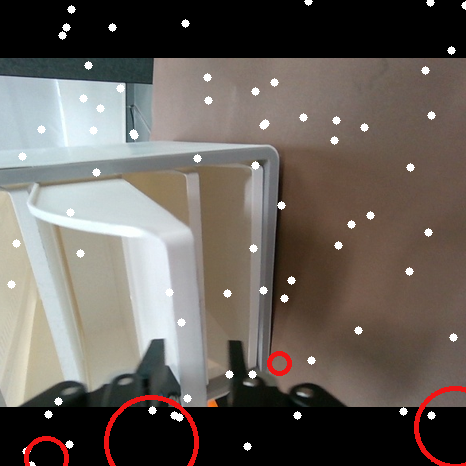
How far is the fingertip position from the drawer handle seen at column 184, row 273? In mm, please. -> ~64 millimeters
